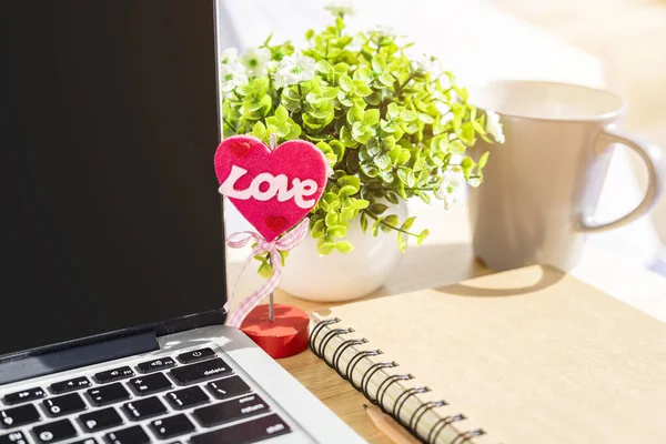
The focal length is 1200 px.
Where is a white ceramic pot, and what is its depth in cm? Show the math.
Pixel: (342, 265)
Endpoints: (281, 289), (396, 244)
Span in the image = sqrt((396 - 281)^2 + (289 - 244)^2) = 123 px
True span: about 6.0 cm
Distance from the camera = focal length * true span / span in the image = 1200 * 6.0 / 123 = 58.5 cm
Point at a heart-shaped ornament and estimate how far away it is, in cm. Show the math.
Pixel: (271, 181)
Endpoints: (215, 162), (320, 197)
Span in the image = sqrt((320 - 215)^2 + (197 - 162)^2) = 111 px
True span: about 4.6 cm
Distance from the camera = focal length * true span / span in the image = 1200 * 4.6 / 111 = 49.7 cm
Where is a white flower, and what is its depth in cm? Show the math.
Pixel: (294, 70)
Endpoints: (275, 79), (313, 60)
Span in the image = sqrt((313 - 275)^2 + (79 - 60)^2) = 42 px
True span: about 1.9 cm
Distance from the camera = focal length * true span / span in the image = 1200 * 1.9 / 42 = 54.3 cm
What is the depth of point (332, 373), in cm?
53.4
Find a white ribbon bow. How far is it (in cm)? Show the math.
Pixel: (274, 263)
Endpoints: (228, 324), (305, 218)
Span in the image = sqrt((305 - 228)^2 + (324 - 218)^2) = 131 px
True span: about 5.8 cm
Distance from the camera = focal length * true span / span in the image = 1200 * 5.8 / 131 = 53.1 cm
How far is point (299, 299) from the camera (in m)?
0.601
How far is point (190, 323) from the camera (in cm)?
52.0
